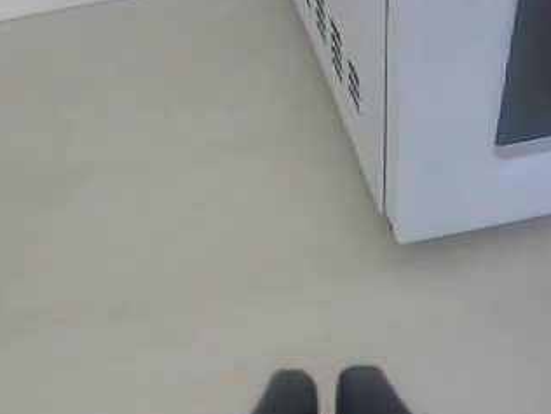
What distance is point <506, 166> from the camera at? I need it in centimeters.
46.0
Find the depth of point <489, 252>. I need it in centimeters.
49.7
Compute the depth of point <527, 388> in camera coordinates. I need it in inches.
17.3
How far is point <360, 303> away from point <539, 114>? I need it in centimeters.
14.2
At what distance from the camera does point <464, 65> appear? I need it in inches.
15.7
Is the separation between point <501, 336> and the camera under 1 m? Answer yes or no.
yes
